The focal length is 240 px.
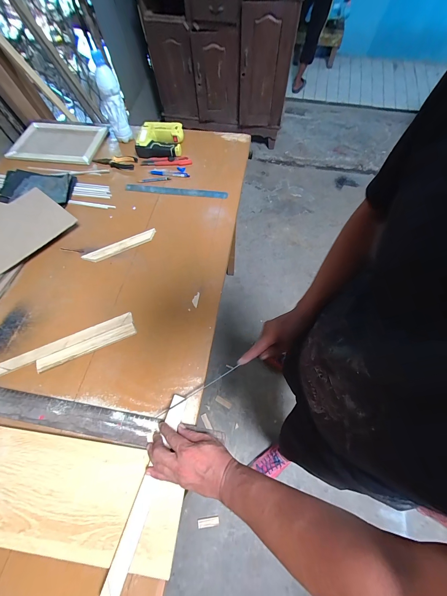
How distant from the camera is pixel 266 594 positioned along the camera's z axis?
37.28 inches

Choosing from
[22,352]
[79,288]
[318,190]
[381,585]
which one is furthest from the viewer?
[318,190]

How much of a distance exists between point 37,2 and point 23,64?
103.1 cm

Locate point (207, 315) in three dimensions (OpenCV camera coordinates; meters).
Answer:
(-0.038, 0.040, 0.575)

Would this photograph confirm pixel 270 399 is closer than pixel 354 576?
No

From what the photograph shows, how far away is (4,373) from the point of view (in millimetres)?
500

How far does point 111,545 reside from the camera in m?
0.381

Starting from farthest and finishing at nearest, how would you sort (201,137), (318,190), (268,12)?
(318,190), (268,12), (201,137)

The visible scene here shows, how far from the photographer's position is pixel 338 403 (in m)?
0.283

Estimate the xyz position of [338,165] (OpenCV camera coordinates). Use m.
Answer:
(0.969, -1.118, 2.039)

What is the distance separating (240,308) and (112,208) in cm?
92.4

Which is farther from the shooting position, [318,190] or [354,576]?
[318,190]

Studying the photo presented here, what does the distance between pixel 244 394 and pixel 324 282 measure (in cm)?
93.1

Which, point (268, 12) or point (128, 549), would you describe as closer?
point (128, 549)

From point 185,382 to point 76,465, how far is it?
0.230 meters

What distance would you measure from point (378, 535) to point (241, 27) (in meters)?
2.269

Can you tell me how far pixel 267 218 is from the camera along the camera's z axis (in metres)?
1.793

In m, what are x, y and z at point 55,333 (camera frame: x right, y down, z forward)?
(-0.385, 0.081, 0.558)

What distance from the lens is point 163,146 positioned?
2.653 ft

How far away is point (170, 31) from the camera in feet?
4.957

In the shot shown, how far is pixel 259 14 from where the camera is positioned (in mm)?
1444

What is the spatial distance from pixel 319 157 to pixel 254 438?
2.196 meters

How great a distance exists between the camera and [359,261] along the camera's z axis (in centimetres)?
42.4
